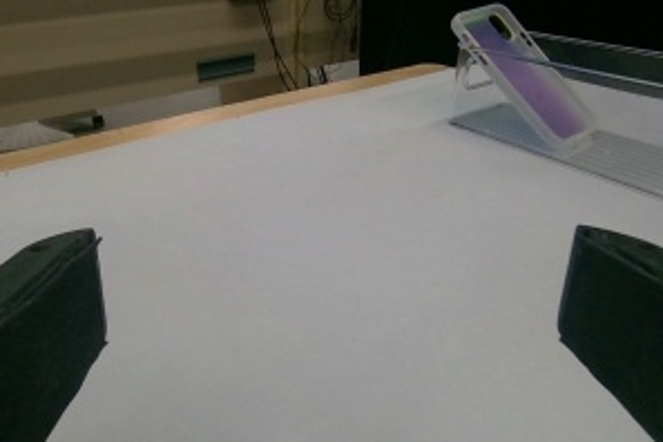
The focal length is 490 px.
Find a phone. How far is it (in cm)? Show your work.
Position in the image: (489, 32)
Endpoints: (468, 9), (584, 142)
Size in the image = √((584 − 468)² + (142 − 9)²) = 176 px
True size ≈ 15.4 cm
Distance from the camera = focal length × true size / size in the image = 490 × 15.4 / 176 = 42.9 cm
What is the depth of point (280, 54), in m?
1.663
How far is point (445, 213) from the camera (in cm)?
31.6
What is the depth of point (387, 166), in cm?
37.7
